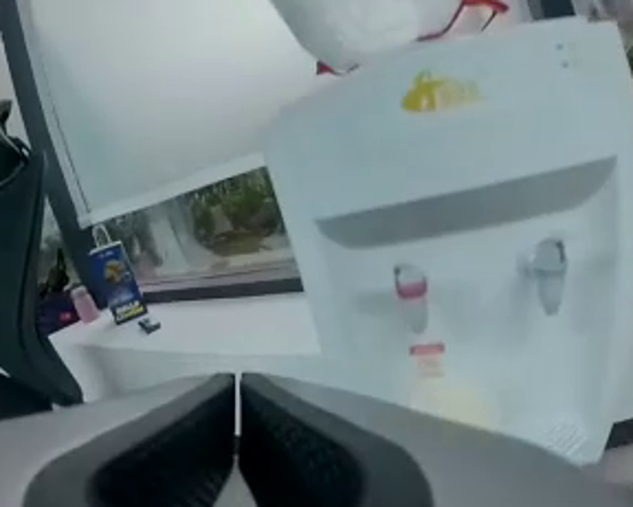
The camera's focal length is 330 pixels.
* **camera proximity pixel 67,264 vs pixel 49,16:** pixel 49,16
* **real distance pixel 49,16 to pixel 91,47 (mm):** 310
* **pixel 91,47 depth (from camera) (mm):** 859
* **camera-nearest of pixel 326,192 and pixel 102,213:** pixel 326,192
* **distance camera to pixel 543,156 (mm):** 216
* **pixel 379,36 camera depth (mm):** 273
